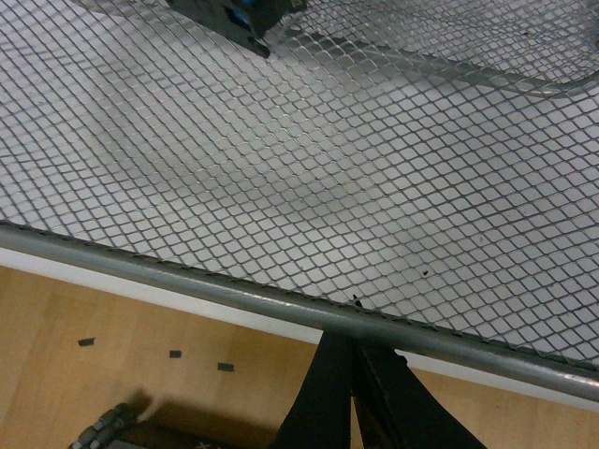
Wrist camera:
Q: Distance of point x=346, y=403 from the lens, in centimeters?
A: Estimated at 6.7 centimeters.
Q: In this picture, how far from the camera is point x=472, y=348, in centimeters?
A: Maybe 8.1 centimeters.
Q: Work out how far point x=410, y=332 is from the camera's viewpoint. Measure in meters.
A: Depth: 0.083 meters.
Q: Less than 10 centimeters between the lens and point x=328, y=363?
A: yes
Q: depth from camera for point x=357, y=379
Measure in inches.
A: About 3.2 inches from the camera.
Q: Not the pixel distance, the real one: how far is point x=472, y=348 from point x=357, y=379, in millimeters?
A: Roughly 26 millimeters.
